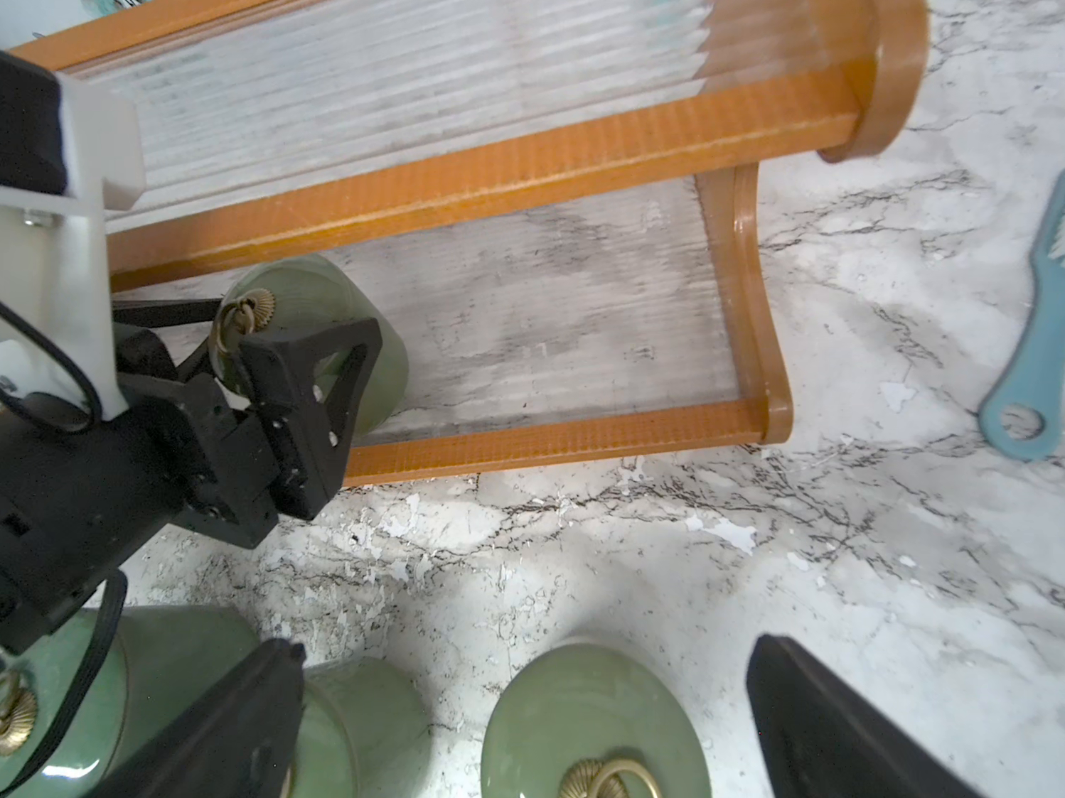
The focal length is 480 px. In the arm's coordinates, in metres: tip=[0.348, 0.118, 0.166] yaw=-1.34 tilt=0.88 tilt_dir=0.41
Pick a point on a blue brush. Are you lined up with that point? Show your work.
Blue brush: pixel (1046, 298)
Spot straight below the gripper: (564, 644)
Gap right in the image ≈ 0.240 m
Gap up in the image ≈ 0.148 m
Image right, in the arm's axes = (cos(yaw), sin(yaw)) = (cos(-1.34), sin(-1.34)) = (0.229, -0.973)
Image up, in the arm's axes = (-sin(yaw), cos(yaw)) = (0.973, 0.229)
Move = gap right × image right + gap up × image up = 0.240 × (0.229, -0.973) + 0.148 × (0.973, 0.229) = (0.199, -0.200) m
Goal = tip + move = (0.348, 0.118) + (0.199, -0.200) = (0.547, -0.082) m
Length of the move = √(0.199² + (-0.200)²) = 0.282 m
Lined up (within 0.02 m)? 0.282 ≥ 0.02, so no
